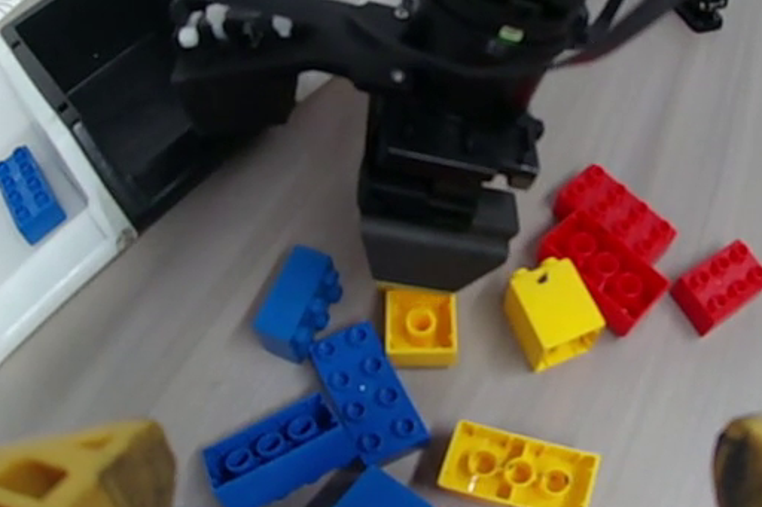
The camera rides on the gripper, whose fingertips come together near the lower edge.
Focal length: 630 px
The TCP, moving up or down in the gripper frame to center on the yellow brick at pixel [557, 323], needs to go 10.2 cm down.
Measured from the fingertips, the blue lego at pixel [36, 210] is 32.7 cm away.
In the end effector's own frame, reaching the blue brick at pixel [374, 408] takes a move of 2.7 cm to the left, 12.7 cm down and 12.0 cm forward.
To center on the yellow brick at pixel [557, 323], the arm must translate right.
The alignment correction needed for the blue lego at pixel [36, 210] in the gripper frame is 23.8 cm to the left and 8.4 cm down.
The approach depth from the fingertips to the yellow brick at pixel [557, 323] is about 14.7 cm.
